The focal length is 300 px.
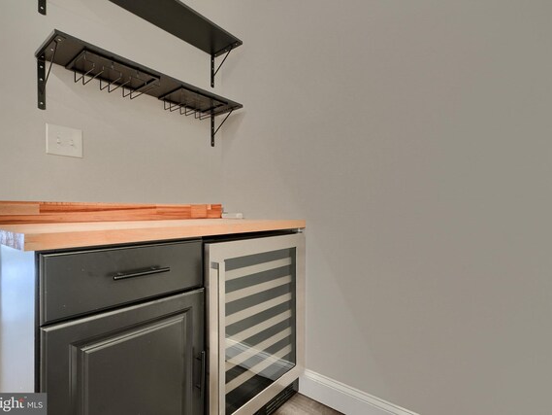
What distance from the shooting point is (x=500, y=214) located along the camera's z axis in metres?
0.95

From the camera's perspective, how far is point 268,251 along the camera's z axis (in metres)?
1.25

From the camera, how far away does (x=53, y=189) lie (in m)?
1.22

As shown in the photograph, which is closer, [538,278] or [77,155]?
[538,278]

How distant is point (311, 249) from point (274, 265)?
0.21m

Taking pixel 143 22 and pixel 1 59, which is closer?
pixel 1 59

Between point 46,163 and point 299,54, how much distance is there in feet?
3.92

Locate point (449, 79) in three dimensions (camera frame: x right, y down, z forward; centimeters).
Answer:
(62, -46, 105)

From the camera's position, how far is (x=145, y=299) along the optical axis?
86 cm

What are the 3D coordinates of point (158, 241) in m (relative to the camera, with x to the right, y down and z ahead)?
(-0.35, 0.10, 0.92)

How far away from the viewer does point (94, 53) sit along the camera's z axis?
111 cm

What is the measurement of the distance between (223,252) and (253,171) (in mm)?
738

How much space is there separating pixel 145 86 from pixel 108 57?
27 cm

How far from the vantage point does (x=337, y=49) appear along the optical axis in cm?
135

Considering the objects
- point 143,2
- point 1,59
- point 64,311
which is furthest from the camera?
point 143,2

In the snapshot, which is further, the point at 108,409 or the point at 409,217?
the point at 409,217

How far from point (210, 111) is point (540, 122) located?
150 centimetres

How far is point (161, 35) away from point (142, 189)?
2.63ft

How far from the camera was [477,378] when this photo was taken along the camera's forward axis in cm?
99

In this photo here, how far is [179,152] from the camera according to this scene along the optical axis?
1.66 meters

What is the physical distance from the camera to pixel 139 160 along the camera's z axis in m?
1.49

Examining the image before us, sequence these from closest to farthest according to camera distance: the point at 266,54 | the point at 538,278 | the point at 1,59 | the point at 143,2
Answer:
the point at 538,278, the point at 1,59, the point at 143,2, the point at 266,54

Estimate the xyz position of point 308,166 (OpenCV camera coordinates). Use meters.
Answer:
(0.16, -0.20, 1.44)
